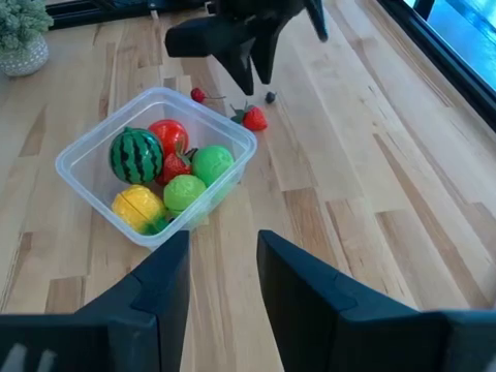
Shove the strawberry @ <248, 117> toward the red tomato @ <167, 129>: does it go right or left in this picture?
A) right B) left
B
Suppose the picture is rotated 270 degrees clockwise. Is the dark-striped green watermelon @ <135, 149> then in the top or bottom half?
A) bottom B) top
A
If a detector's box slid from the strawberry @ <248, 117> onto the dark-striped green watermelon @ <135, 149> by mistake, did it slide right or left?
A) left B) right
A
